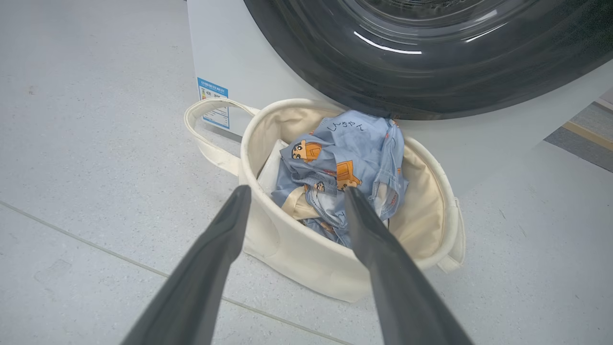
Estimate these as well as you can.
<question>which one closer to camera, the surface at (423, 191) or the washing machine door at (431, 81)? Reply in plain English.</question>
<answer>The washing machine door at (431, 81), by the look of it.</answer>
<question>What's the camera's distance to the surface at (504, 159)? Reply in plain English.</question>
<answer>The surface at (504, 159) sits about 0.404m away.</answer>
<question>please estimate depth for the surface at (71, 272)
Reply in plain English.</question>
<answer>The depth is 0.363m.</answer>
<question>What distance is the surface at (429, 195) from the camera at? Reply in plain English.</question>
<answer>Approximately 0.363m.</answer>
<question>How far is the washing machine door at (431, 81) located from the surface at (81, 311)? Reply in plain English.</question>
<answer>Around 0.612m.</answer>
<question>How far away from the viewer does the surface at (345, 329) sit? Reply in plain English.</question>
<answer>I'd estimate 0.401m.</answer>
